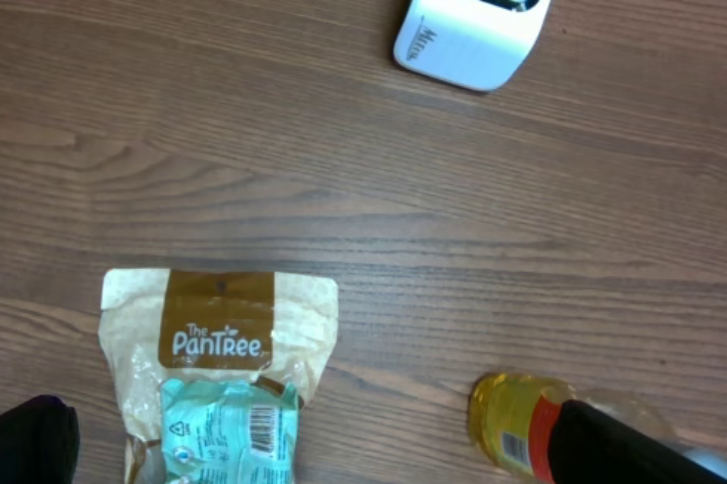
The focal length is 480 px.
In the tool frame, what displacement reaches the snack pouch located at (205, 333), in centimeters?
left by 6.0 centimetres, down by 10.2 centimetres and forward by 17.5 centimetres

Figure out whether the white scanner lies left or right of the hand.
right

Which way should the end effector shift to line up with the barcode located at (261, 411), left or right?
left

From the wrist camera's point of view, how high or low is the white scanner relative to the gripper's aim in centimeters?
up by 6.9 centimetres

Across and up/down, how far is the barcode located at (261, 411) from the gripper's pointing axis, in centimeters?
left by 2.3 centimetres and down by 12.6 centimetres

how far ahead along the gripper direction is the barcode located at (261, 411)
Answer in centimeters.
13.4 centimetres

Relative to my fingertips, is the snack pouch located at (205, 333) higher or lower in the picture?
higher

